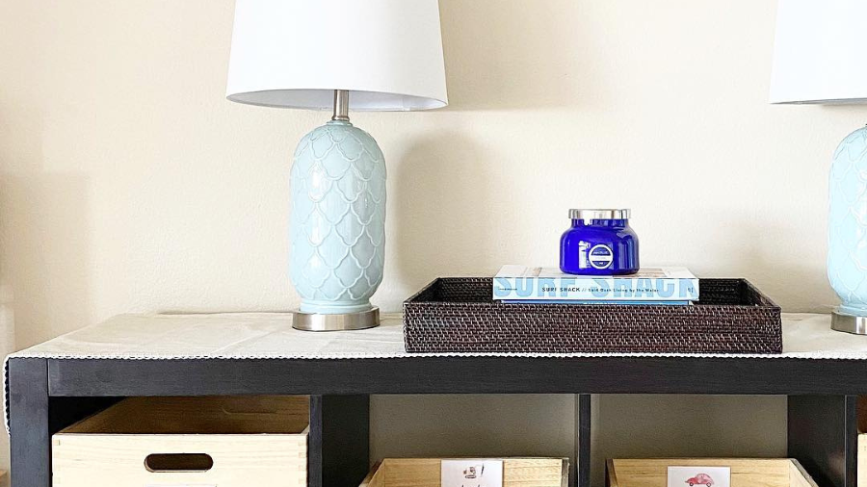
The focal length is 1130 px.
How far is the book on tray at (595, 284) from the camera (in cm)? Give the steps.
Endpoints: (492, 284), (699, 287)
Actual size ≈ 28.1 cm
Size in the image = √((699 - 492)² + (287 - 284)²) = 207 px
Distance = focal length · actual size / size in the image = 1130 · 28.1 / 207 = 153.4 cm
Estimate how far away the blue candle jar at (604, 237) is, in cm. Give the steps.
Endpoints: (560, 242), (639, 242)
Actual size ≈ 11.1 cm
Size in the image = 639 - 560 = 79 px
Distance = focal length · actual size / size in the image = 1130 · 11.1 / 79 = 158.8 cm
